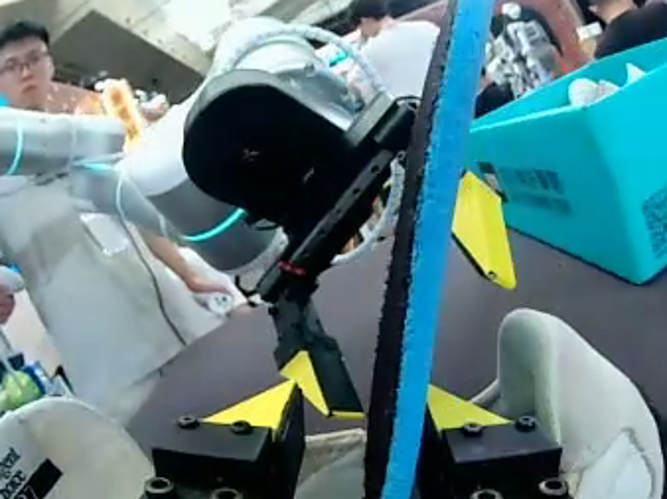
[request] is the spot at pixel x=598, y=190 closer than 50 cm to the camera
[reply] yep
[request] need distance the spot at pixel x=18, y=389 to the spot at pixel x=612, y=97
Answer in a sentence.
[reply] The distance from the spot at pixel x=18, y=389 to the spot at pixel x=612, y=97 is 223.7 cm.
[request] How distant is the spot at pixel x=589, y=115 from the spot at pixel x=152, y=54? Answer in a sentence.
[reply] The vector from the spot at pixel x=152, y=54 to the spot at pixel x=589, y=115 has a length of 692.8 cm.
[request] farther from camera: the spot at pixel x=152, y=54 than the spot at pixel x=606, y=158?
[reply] yep
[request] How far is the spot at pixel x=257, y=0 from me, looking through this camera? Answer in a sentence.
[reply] The spot at pixel x=257, y=0 appears at a camera distance of 584.9 cm.
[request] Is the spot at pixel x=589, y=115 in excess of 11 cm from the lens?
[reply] yep
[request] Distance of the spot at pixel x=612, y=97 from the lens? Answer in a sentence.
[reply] Relative to the camera, the spot at pixel x=612, y=97 sits at a depth of 21.8 cm.
